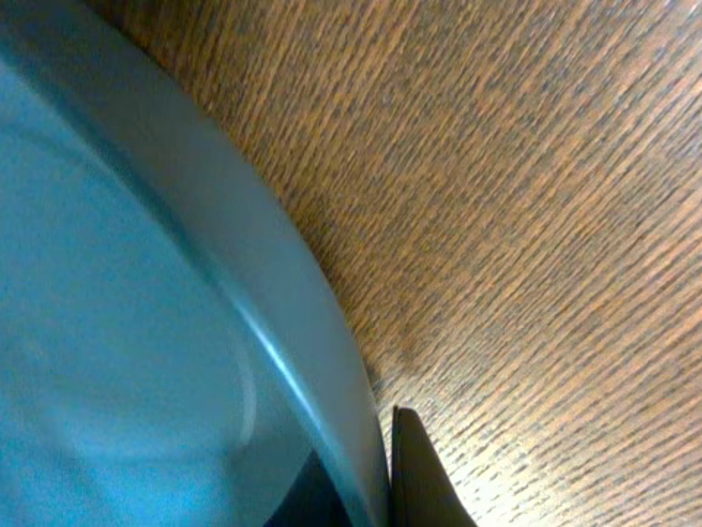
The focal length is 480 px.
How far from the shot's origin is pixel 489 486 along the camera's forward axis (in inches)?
4.34

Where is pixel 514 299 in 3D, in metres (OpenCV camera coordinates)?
(0.030, 0.007, 0.086)

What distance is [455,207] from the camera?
0.08m

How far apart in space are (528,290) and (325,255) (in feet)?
0.12

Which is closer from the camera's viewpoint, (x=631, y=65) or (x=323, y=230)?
(x=631, y=65)

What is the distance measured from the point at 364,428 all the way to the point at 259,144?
50 millimetres

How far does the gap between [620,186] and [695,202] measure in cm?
1.1

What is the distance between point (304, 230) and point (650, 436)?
80mm

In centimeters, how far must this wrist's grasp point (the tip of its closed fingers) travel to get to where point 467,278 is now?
3.8

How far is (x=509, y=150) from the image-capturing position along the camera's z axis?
74 mm

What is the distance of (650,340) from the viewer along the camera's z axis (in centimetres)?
8.3

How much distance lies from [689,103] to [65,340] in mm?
131

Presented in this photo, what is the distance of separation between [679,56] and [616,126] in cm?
1.1

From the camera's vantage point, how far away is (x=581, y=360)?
0.09 m

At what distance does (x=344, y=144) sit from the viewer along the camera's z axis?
79 mm

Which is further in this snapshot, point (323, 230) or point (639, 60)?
point (323, 230)

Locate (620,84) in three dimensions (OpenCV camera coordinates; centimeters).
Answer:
(3.9, -2.6, 6.6)

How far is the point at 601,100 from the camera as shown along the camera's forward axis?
0.07 meters

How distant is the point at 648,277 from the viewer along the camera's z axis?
7.8 centimetres

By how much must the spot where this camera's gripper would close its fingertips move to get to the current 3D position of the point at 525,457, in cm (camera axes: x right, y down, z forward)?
(3.6, 0.8, 0.8)

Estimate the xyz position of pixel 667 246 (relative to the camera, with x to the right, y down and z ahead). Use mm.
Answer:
(51, -3, 75)

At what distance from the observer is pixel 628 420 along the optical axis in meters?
0.09

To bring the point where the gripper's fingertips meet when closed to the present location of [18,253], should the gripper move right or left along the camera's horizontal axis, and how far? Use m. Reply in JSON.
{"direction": "left", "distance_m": 0.074}
